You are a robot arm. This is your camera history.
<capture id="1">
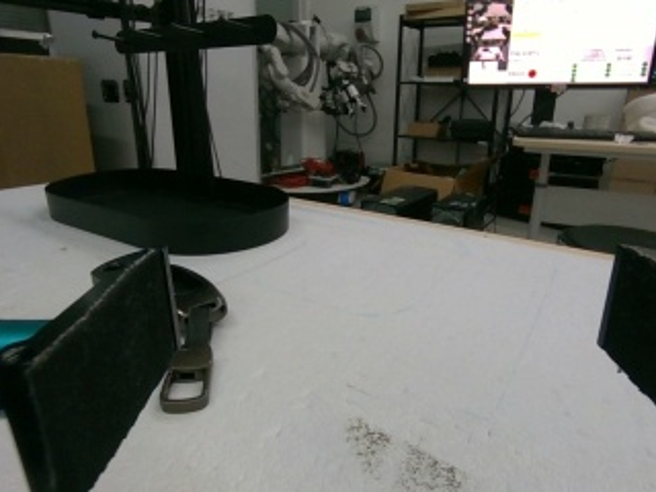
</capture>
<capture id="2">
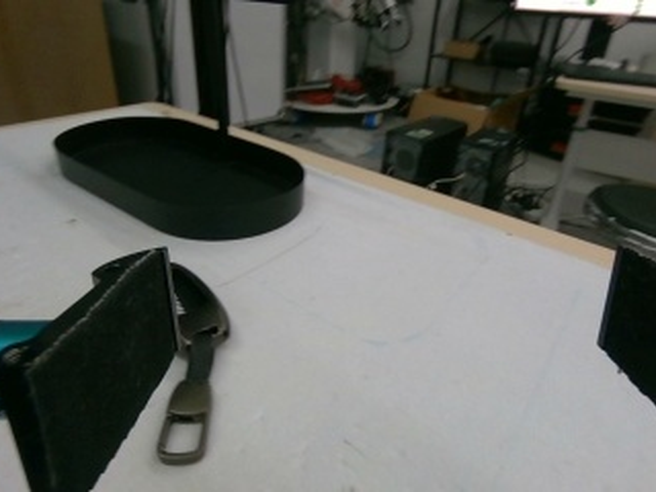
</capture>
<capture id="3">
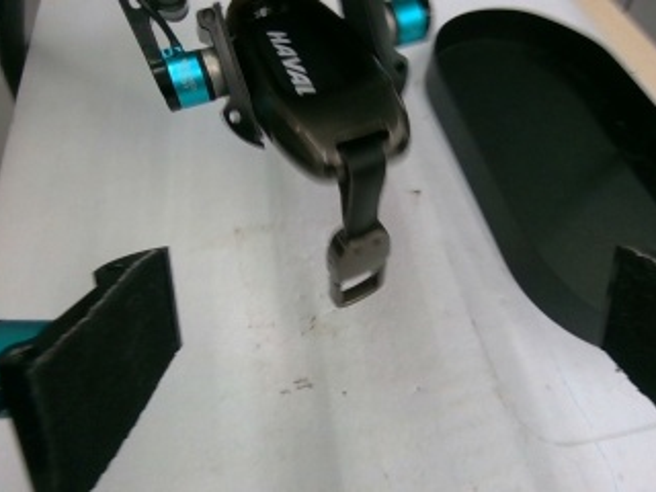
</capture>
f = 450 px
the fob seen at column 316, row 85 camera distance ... 13 cm
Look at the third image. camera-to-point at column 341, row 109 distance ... 12 cm
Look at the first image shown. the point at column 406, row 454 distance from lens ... 17 cm
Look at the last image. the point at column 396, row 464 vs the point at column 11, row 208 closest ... the point at column 396, row 464
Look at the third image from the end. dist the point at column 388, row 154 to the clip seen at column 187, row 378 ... 339 cm
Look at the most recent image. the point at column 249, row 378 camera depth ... 22 cm
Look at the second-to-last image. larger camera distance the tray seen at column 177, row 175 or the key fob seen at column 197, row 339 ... the tray
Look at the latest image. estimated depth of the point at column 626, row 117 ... 34 cm
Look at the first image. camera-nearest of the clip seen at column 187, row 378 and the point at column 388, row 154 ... the clip seen at column 187, row 378
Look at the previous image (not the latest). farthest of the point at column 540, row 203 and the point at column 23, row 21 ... the point at column 540, row 203
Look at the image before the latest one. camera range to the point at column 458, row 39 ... 302 cm
